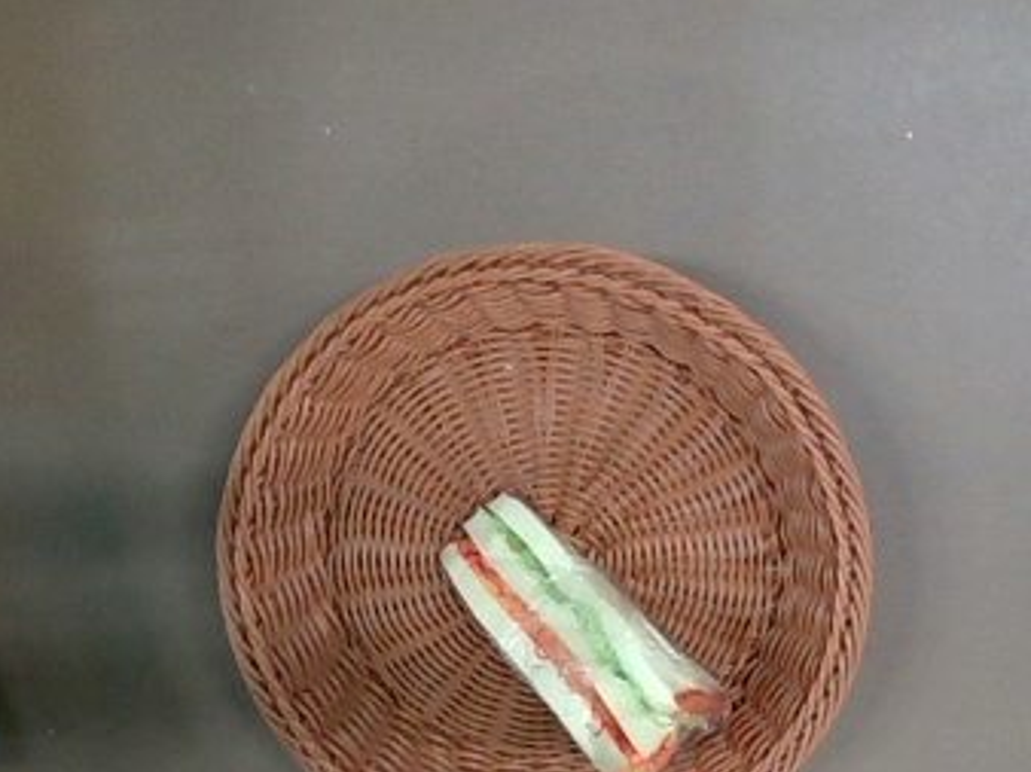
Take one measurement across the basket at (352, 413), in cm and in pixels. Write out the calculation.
Real size ~ 29.3 cm
Opposite edges: (218, 561), (870, 561)
Apparent size = 870 - 218 = 652 px
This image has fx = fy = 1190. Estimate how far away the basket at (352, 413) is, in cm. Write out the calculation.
Depth = focal length * real size / apparent size = 1190 * 29.3 / 652 = 53.5 cm
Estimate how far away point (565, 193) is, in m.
0.55
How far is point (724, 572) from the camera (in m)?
0.57
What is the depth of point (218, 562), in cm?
58.6
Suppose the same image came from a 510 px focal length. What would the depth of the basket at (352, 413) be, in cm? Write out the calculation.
Depth = focal length * real size / apparent size = 510 * 29.3 / 652 = 22.9 cm
